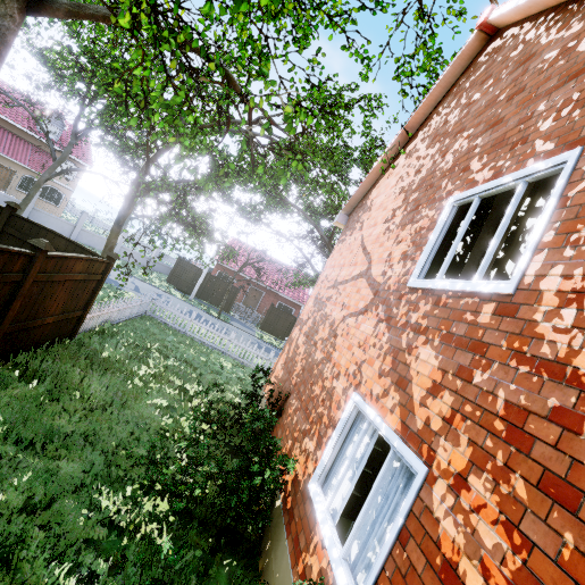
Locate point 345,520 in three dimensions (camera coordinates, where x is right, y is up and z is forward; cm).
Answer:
(84, -372, 631)

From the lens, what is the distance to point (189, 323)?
16367mm

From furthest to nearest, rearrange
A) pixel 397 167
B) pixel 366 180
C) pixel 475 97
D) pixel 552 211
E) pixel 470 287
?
pixel 366 180, pixel 397 167, pixel 475 97, pixel 470 287, pixel 552 211

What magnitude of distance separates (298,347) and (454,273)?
571 centimetres

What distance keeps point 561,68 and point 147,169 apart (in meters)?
12.6

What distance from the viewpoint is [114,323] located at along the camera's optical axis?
12.2 m

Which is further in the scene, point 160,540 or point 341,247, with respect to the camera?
point 341,247

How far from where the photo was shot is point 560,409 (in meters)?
2.37

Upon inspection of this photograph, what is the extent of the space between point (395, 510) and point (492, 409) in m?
1.44

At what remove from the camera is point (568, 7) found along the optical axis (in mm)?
4609

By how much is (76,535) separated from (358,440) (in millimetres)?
3324

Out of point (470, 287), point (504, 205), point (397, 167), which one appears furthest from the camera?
point (397, 167)

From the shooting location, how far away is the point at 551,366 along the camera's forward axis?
8.39 feet

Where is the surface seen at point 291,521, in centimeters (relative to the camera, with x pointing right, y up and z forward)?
(-4, -307, 512)

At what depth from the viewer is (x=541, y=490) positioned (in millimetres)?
2261

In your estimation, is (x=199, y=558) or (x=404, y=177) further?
(x=404, y=177)

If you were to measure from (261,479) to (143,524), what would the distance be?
5.23ft

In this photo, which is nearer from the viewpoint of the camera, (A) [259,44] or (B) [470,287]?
(B) [470,287]

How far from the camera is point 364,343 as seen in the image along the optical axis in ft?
18.6

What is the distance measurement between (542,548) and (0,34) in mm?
8875

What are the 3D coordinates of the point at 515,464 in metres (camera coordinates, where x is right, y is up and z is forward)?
(1.39, -1.07, 2.48)

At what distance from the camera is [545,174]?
357 centimetres

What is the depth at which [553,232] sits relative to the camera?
10.1 ft
